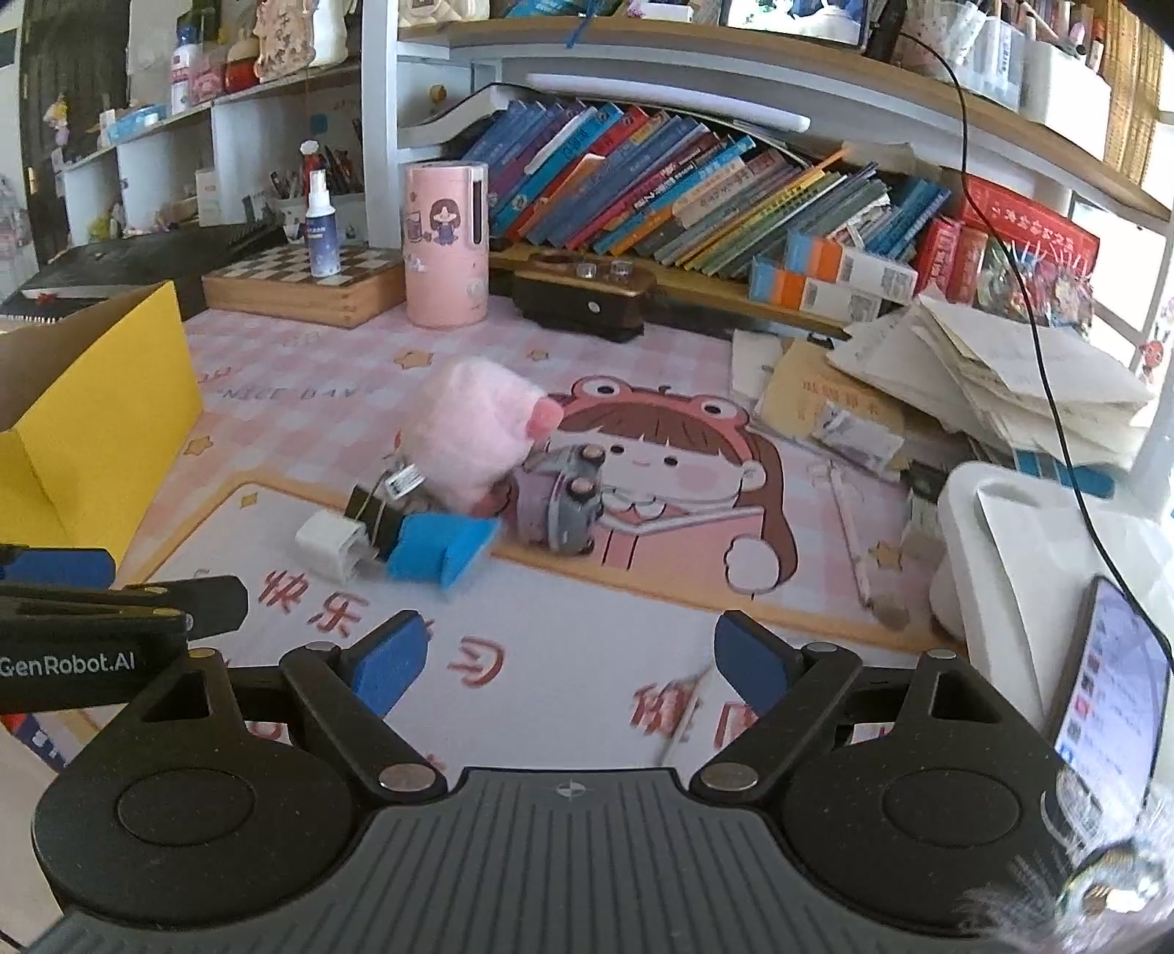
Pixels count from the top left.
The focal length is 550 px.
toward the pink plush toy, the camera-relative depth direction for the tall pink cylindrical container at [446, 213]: closer
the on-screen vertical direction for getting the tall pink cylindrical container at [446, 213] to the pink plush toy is down
